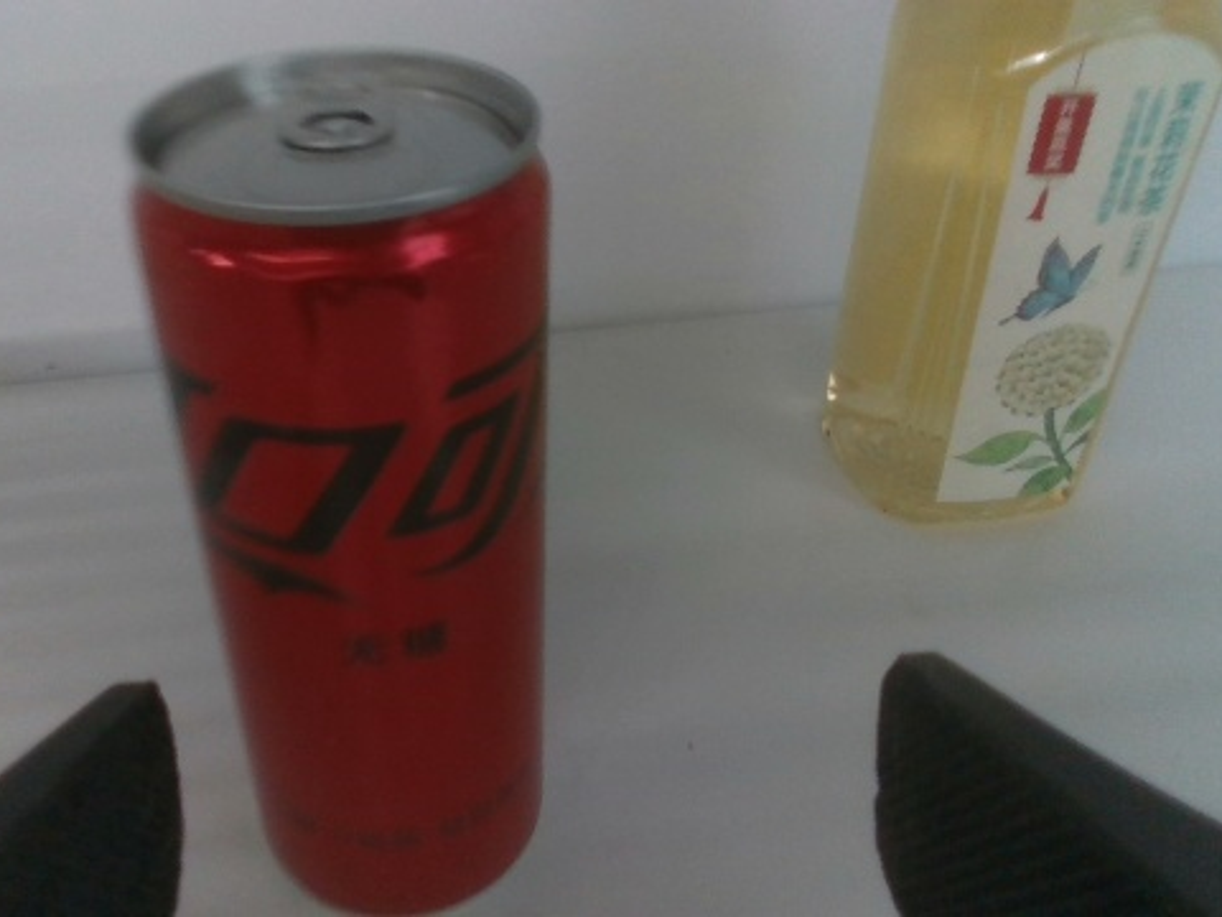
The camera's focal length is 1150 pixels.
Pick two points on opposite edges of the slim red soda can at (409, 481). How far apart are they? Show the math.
True size ≈ 5.0 cm
Opposite edges: (192, 481), (540, 481)
Size in the image = 540 − 192 = 348 px
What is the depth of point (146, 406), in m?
0.356
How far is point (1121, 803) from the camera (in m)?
0.086
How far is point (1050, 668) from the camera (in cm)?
26.1
